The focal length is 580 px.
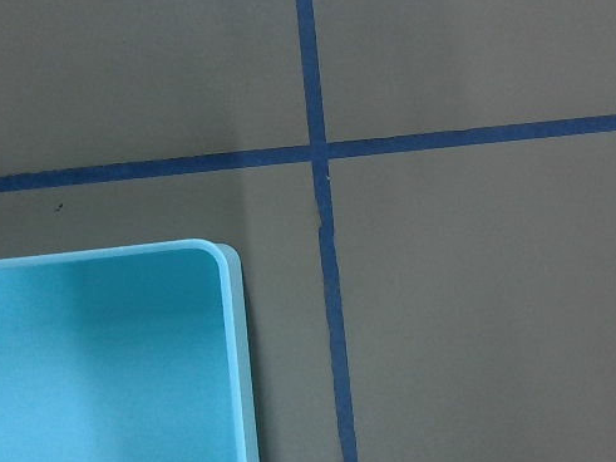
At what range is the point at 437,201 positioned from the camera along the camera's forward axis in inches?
14.01

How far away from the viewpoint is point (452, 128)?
35.3cm

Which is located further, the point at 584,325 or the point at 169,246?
the point at 584,325

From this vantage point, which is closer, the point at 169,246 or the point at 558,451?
the point at 169,246

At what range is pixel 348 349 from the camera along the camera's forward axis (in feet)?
1.19

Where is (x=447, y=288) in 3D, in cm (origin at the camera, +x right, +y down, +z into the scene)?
(8.7, 3.6, 35.9)

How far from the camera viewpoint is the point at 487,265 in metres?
0.36

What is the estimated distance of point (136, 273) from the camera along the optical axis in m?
0.36

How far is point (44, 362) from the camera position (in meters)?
0.36

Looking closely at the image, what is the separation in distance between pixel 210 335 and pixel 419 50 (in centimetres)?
21.7

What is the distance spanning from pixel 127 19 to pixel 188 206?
0.12 m

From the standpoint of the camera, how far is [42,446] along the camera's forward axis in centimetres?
36.7

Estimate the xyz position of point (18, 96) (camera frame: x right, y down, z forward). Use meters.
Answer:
(-0.175, -0.082, 0.359)

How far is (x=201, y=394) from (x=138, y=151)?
0.502ft

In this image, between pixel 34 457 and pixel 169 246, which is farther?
pixel 34 457

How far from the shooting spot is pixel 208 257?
0.36 m

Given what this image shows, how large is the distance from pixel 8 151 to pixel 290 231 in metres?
0.18

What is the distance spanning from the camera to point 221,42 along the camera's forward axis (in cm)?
35.4

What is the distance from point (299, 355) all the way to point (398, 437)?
0.263 feet

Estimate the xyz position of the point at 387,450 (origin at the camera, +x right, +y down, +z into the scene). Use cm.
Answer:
(4.9, 13.6, 36.5)

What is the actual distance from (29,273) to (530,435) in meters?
0.32
